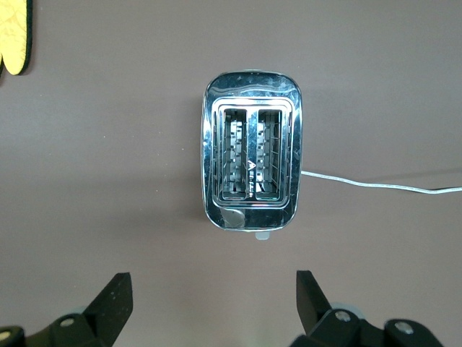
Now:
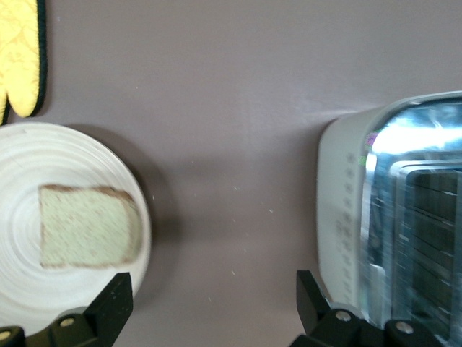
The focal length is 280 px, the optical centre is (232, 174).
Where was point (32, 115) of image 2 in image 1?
[19, 74]
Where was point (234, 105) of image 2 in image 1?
[160, 78]
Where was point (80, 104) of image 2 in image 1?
[55, 69]
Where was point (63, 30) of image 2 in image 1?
[45, 17]
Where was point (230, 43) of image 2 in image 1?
[160, 36]
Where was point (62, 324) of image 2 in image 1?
on the gripper
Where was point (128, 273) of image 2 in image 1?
on the gripper
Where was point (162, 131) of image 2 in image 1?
[112, 92]
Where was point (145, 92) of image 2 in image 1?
[102, 64]
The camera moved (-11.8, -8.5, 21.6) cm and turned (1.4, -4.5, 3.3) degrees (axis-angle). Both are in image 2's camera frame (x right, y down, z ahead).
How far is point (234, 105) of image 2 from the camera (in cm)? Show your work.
Same point in image 1: (160, 78)
Lens distortion: small
Without the rotation = (160, 78) rotated by (-1.4, 4.5, -3.3) degrees = (178, 91)
Disparity in x = 178 − 234 = -56 px
Pixels from centre = 178 − 232 = -54 px
Depth = (focal length × move right − pixels from centre × move ahead) ÷ disparity = (280 × (-11.8) − (-54) × 21.6) ÷ (-56) = (-3304 − (-1166.4)) ÷ (-56) = -2137.6 ÷ (-56) = 38.2 cm
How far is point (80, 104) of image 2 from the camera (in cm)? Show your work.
Same point in image 1: (55, 69)
Lens distortion: small
Without the rotation = (55, 69) rotated by (-1.4, 4.5, -3.3) degrees = (80, 90)
Disparity in y = 90 − 104 = -14 px
Pixels from centre = 90 − 174 = -84 px
Depth = (focal length × move down − pixels from centre × move ahead) ÷ disparity = (280 × (-8.5) − (-84) × 21.6) ÷ (-14) = (-2380 − (-1814.4)) ÷ (-14) = -565.6 ÷ (-14) = 40.4 cm
